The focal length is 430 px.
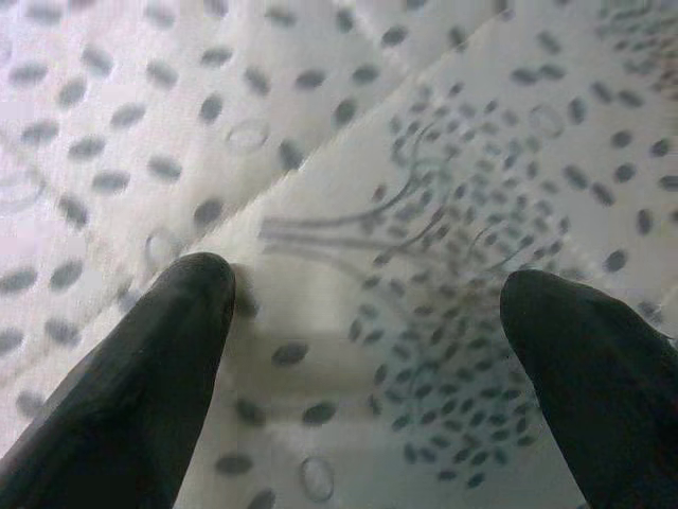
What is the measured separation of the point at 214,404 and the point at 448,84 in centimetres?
10.8

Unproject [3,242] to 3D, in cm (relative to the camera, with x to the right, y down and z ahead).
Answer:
(-8.2, -0.3, 10.2)

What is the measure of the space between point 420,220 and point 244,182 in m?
0.048

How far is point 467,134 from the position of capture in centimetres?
12.4

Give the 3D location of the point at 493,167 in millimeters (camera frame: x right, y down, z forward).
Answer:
(42, -25, 123)

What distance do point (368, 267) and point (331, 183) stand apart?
2.5cm

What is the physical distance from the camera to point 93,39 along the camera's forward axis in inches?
4.54

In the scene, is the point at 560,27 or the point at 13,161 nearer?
the point at 13,161

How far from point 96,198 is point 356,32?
85mm

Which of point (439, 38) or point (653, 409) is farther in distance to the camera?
point (439, 38)

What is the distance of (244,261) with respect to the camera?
10.8 cm

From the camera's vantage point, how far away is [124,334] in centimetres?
6.6

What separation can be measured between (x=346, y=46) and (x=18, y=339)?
113mm

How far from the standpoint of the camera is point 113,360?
0.061 meters

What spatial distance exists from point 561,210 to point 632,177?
0.027 m

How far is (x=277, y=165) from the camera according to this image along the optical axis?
0.114 m

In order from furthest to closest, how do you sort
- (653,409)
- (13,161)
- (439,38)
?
(439,38), (13,161), (653,409)

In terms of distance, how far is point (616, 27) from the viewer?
5.57 inches

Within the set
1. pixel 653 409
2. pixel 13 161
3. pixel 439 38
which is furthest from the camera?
pixel 439 38

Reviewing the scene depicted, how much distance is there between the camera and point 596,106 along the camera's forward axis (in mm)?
133

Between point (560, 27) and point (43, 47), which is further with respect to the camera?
point (560, 27)

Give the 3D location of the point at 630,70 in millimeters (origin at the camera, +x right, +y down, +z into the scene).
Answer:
(92, -59, 139)

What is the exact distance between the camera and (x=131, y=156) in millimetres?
110
